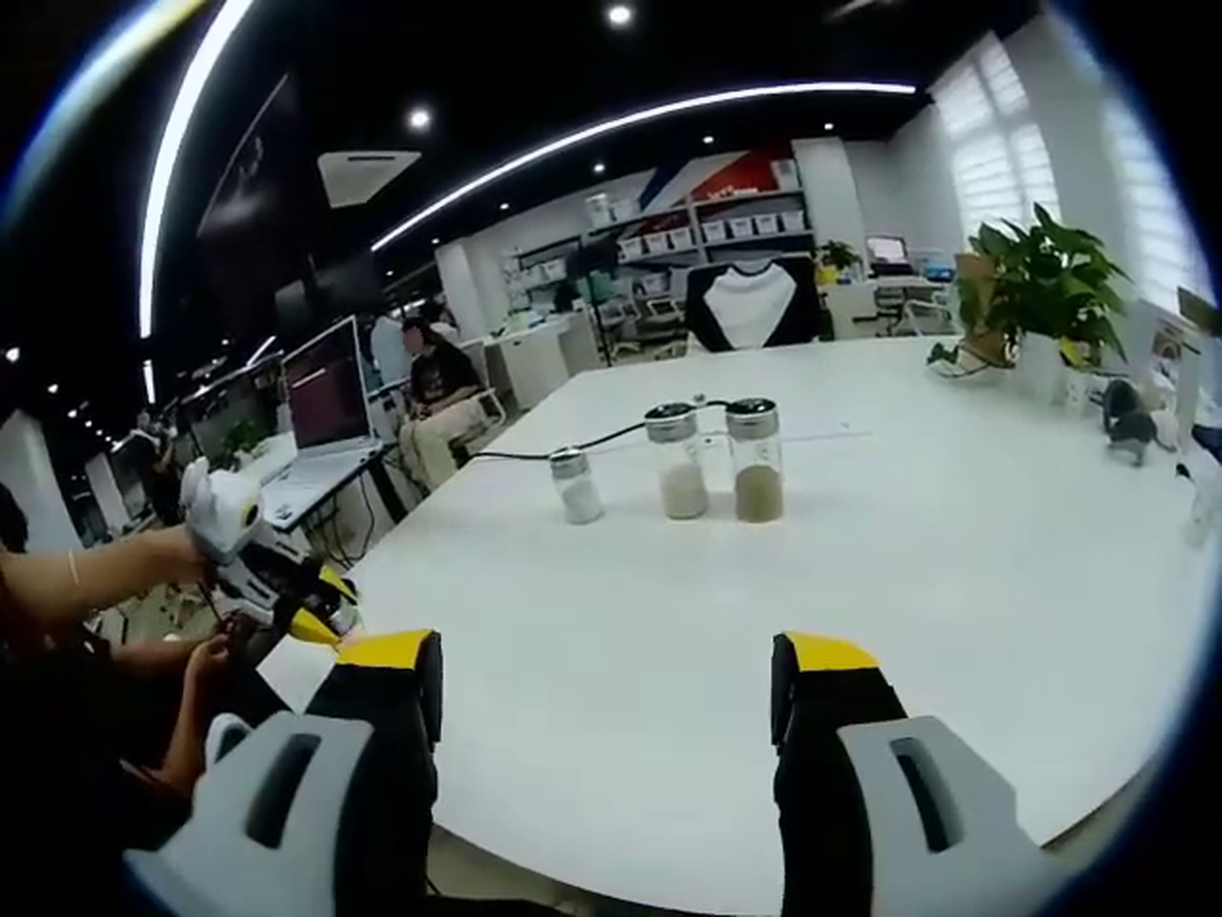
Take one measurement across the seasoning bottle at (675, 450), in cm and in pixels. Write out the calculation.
Physical span ≈ 13.2 cm
Opposite edges: (668, 403), (685, 518)
Apparent span = √((685 − 668)² + (518 − 403)²) = 116 px
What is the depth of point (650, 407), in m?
0.832
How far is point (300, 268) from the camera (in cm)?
61.0
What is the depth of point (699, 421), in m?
0.698
